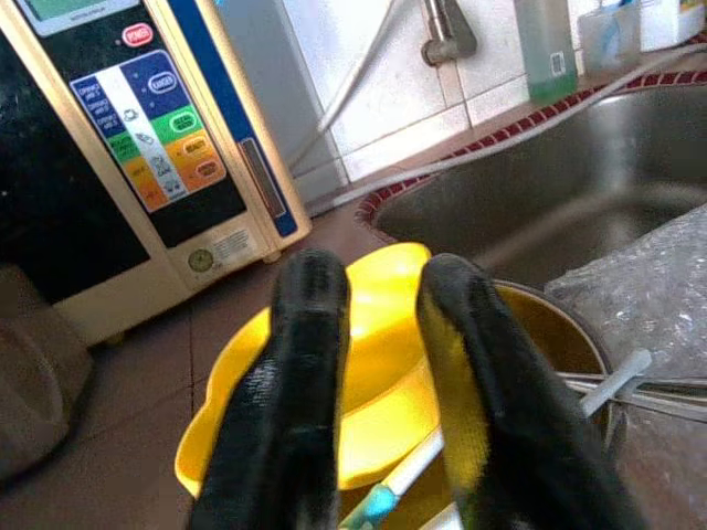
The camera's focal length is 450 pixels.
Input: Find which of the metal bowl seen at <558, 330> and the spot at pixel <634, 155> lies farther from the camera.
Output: The spot at pixel <634, 155>
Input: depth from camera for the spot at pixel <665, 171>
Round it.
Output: Approximately 21 inches
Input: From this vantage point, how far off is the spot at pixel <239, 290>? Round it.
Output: Approximately 15 inches
